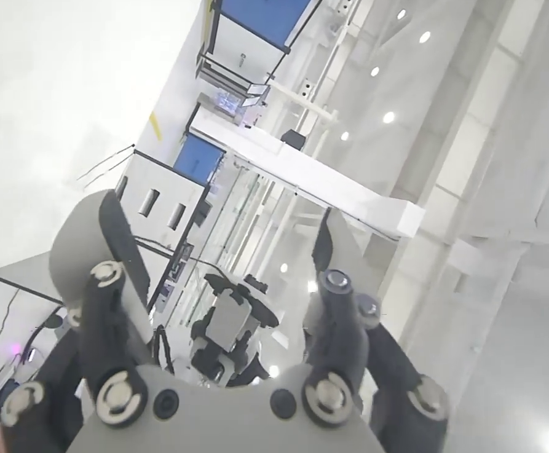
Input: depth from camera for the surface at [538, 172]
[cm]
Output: ~304.2 centimetres
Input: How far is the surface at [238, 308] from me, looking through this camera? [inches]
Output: ~10.1 inches
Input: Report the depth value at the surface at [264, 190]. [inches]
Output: ~188.6 inches
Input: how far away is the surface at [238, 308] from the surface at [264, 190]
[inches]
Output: ~180.9 inches
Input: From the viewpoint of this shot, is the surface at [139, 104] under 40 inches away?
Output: yep
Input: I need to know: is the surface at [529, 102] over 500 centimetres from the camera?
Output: nope
